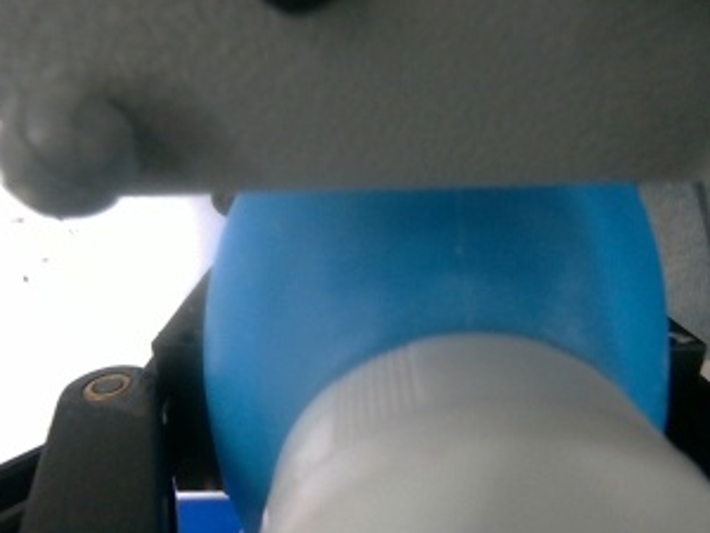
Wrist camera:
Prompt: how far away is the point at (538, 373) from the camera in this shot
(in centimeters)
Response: 6.4 cm

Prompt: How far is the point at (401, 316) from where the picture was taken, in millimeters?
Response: 74 mm

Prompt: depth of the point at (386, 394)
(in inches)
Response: 2.5 in

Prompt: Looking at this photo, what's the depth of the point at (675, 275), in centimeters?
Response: 35.8 cm

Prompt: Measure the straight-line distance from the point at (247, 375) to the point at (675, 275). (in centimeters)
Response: 36.6 cm

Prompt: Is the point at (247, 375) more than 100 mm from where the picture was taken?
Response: nope

